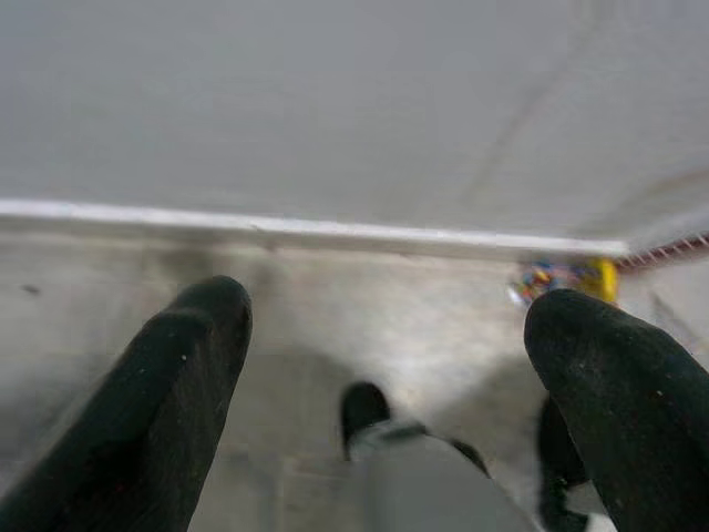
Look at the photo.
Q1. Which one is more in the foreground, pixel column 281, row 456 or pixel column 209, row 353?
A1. pixel column 209, row 353

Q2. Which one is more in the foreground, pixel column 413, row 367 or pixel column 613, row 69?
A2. pixel column 613, row 69

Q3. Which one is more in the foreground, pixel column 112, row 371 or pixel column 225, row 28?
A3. pixel column 112, row 371

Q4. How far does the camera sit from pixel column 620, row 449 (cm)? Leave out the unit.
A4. 7.3

